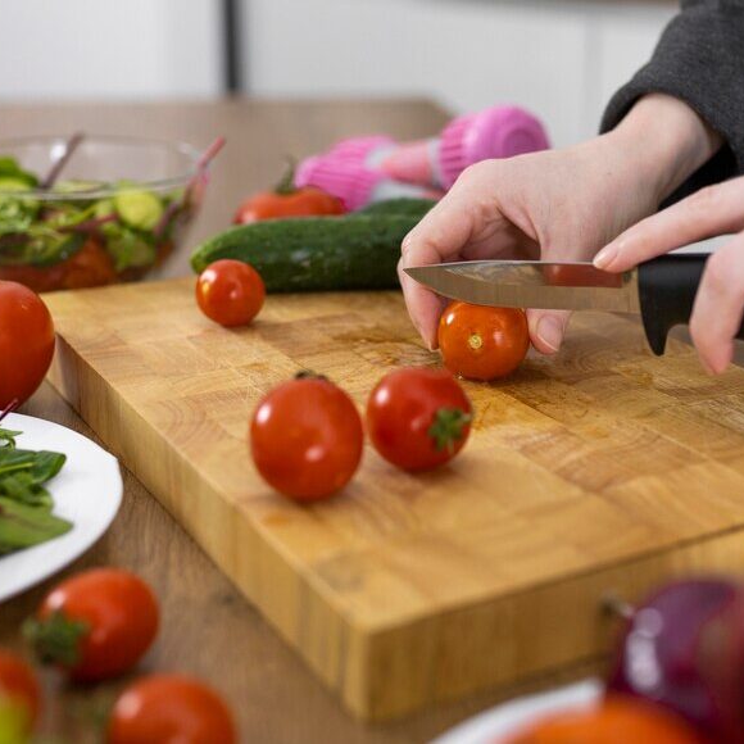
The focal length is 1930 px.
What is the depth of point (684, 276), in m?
0.786
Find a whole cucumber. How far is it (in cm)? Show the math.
Position in the image: (316, 250)
Edge pixels: (193, 253), (399, 250)
Span in pixels = √((399 - 193)² + (253 - 250)²) = 206 px
Actual span ≈ 10.8 cm
Distance from the camera = focal length · actual span / span in pixels = 1930 · 10.8 / 206 = 101.2 cm
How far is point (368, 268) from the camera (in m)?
1.003
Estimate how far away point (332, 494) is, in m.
0.729
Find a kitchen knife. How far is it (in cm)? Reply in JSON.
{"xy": [604, 294], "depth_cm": 80.8}
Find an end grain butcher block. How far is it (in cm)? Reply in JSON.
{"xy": [481, 518], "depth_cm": 71.2}
